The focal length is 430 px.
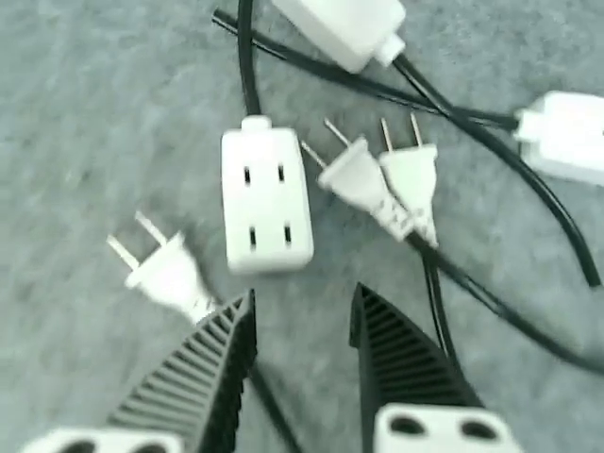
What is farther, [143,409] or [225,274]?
[225,274]

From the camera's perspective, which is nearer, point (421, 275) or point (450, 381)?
point (450, 381)

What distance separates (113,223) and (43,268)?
0.028 m

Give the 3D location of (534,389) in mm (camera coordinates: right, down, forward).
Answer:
(90, 62, 160)

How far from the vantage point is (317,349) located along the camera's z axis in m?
0.155

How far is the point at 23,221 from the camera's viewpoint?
0.482 feet

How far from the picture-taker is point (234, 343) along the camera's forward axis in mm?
98

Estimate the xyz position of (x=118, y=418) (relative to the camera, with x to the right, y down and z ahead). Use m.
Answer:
(-0.031, 0.035, 0.077)

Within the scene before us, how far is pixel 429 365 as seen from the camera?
0.088 m

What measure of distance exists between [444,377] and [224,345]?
46 mm

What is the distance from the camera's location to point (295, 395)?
0.511ft

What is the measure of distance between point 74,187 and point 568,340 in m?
0.191

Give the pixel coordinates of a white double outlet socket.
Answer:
(266,201)

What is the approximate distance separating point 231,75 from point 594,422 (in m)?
0.192

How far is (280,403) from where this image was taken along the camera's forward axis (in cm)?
15.6

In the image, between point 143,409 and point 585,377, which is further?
point 585,377

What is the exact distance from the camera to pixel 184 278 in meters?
0.148

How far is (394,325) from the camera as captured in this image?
0.334 feet
